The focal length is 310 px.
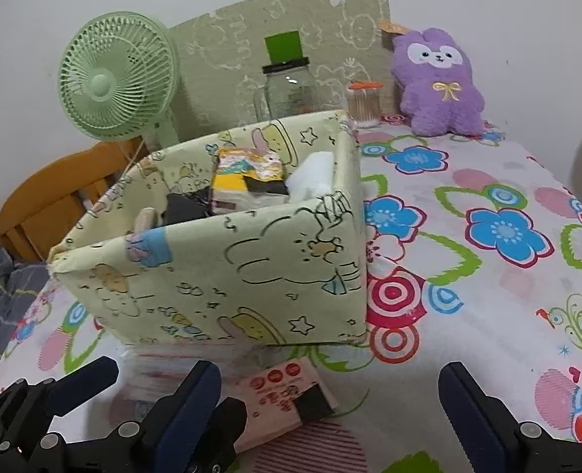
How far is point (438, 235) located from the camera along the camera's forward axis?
23.2cm

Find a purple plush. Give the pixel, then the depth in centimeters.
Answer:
(438, 83), 38.8 centimeters

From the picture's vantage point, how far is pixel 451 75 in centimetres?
38.1

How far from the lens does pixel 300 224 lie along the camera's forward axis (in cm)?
12.3

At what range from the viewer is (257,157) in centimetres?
23.8

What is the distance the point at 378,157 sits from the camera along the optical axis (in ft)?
1.245

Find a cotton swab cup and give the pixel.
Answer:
(364, 105)

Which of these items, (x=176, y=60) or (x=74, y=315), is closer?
(x=74, y=315)

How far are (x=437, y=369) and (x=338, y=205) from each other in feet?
0.347

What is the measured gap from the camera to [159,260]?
0.471ft

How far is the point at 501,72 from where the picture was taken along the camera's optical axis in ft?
1.463

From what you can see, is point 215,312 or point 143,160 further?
point 143,160

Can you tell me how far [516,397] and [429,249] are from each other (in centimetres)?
13.1

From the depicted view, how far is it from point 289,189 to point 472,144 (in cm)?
32.1

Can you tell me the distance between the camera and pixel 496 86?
0.466 meters

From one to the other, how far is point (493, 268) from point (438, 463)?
14.4 centimetres

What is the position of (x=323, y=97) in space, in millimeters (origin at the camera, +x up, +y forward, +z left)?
(271, 557, -56)

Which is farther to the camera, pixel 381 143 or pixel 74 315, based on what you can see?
pixel 381 143

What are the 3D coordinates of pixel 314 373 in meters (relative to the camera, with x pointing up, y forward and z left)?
(-0.075, 0.160, -0.012)
